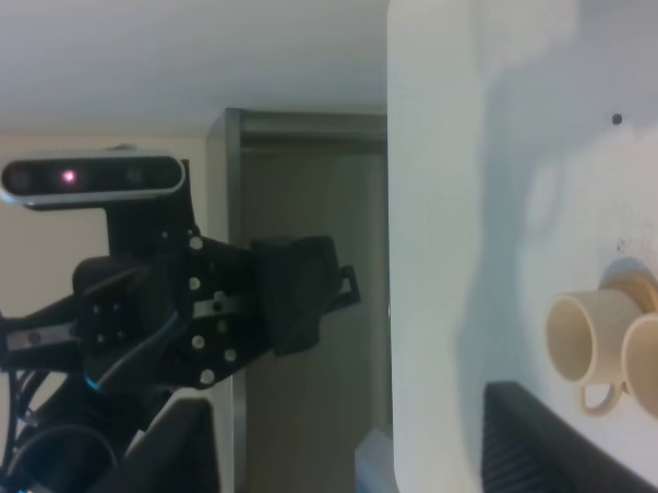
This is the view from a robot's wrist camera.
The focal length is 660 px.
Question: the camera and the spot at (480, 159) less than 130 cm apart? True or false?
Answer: true

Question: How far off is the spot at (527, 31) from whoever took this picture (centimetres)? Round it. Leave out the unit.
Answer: 51

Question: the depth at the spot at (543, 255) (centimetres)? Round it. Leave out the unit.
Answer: 49

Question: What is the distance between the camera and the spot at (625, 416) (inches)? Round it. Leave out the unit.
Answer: 16

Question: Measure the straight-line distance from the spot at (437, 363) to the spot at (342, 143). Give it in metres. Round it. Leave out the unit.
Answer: 1.01

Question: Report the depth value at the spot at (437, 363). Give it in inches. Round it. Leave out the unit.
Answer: 26

